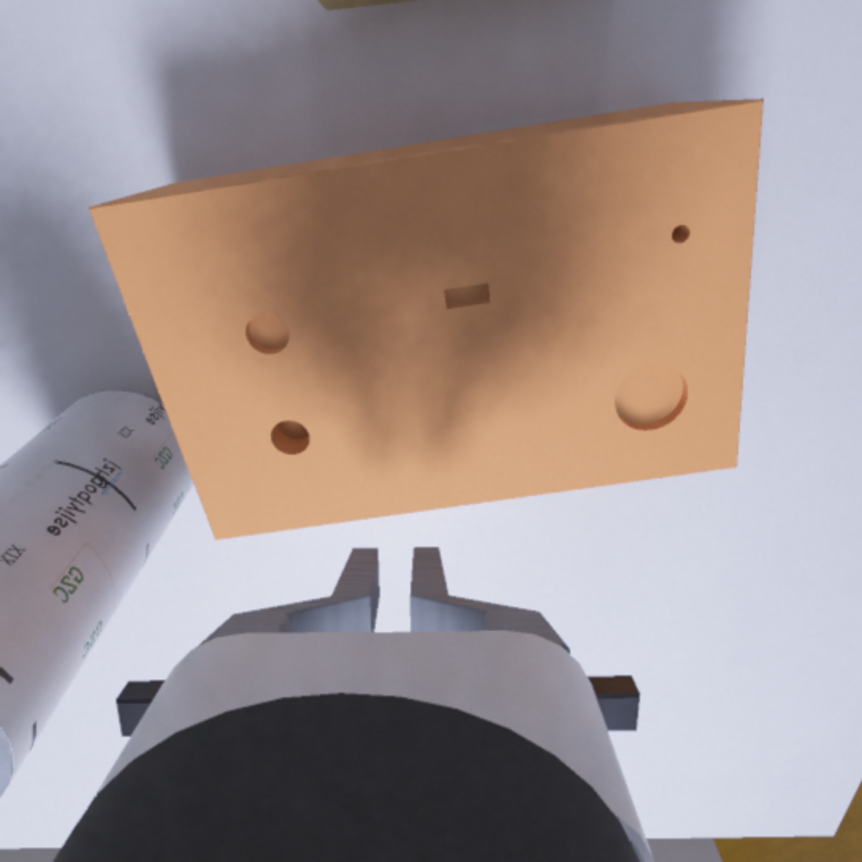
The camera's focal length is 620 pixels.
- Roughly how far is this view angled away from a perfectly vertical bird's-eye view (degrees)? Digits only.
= 27
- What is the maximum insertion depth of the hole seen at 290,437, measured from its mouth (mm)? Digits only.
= 10
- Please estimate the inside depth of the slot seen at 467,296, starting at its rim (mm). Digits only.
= 3
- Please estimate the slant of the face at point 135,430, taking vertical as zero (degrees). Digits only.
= 0
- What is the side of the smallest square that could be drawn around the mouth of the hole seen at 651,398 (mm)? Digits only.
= 21
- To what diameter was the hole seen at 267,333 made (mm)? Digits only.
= 12
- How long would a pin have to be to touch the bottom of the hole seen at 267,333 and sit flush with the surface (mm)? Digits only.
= 4
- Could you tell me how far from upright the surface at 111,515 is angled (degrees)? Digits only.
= 0
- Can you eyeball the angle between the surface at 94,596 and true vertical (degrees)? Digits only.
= 0
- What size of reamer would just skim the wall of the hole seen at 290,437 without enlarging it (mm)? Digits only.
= 11
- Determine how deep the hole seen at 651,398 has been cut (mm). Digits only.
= 4
